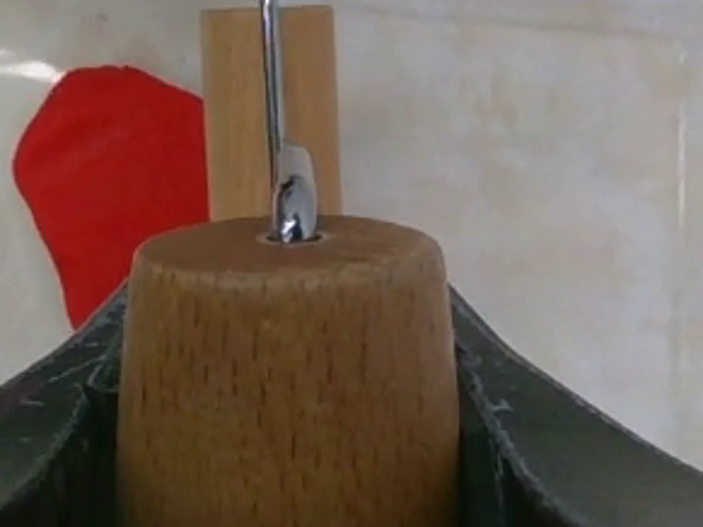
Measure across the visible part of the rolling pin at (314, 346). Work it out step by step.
Real size ≈ 3.1 cm
Edges: (124, 346), (452, 346)
Apparent size = 452 − 124 = 328 px
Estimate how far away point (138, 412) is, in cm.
9.4
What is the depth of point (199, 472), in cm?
9.0
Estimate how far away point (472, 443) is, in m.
0.095
